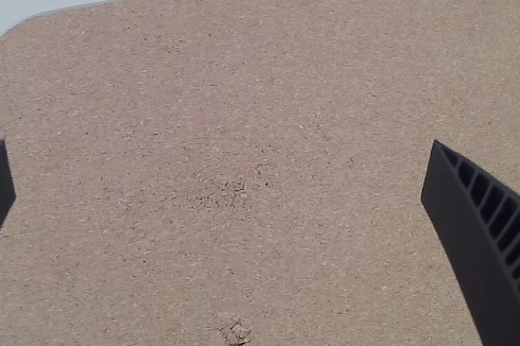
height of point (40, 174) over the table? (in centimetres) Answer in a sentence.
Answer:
Measured up from the table, point (40, 174) is at 0.0 cm.
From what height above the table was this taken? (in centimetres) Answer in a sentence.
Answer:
The camera is 28.1 cm above the table.
